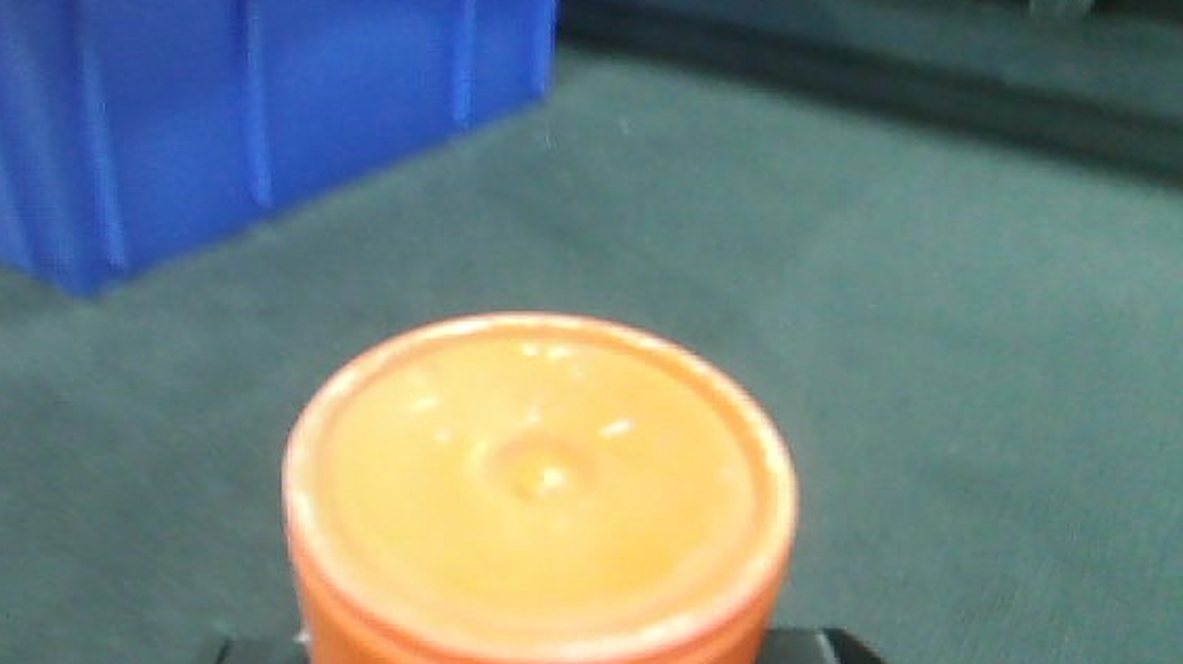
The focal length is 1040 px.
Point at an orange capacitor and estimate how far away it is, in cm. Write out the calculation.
Pixel: (543, 520)
Edge pixels: (305, 636), (763, 636)
Size in pixels = 763 - 305 = 458 px
Actual size ≈ 3.7 cm
Depth = focal length × actual size / size in pixels = 1040 × 3.7 / 458 = 8.4 cm
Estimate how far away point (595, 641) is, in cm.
7.4
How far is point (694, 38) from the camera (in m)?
0.883
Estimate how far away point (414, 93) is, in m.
0.676
